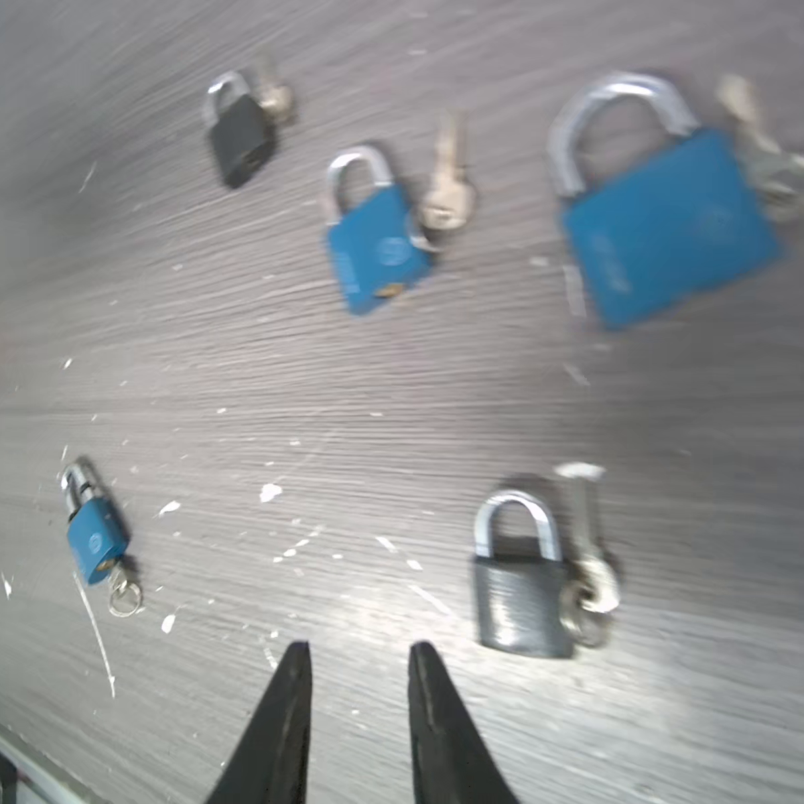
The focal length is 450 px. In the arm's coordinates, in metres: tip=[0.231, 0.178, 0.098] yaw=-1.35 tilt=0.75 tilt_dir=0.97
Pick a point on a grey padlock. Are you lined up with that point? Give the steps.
Grey padlock: pixel (520, 591)
Going straight down, the gripper lands at: (472, 568)
Offset right in the image ≈ 0.017 m
Offset up in the image ≈ -0.005 m
Image right, in the arm's axes = (cos(yaw), sin(yaw)) = (cos(-1.35), sin(-1.35)) = (0.219, -0.976)
Image up, in the arm's axes = (-sin(yaw), cos(yaw)) = (0.976, 0.219)
Move = offset right × image right + offset up × image up = 0.017 × (0.219, -0.976) + (-0.005) × (0.976, 0.219) = (-0.001, -0.018) m
Goal = tip + move = (0.231, 0.178) + (-0.001, -0.018) = (0.230, 0.160) m
Distance to move = √((-0.001)² + (-0.018)²) = 0.018 m
Lined up (within 0.02 m)? 0.018 < 0.02, so yes
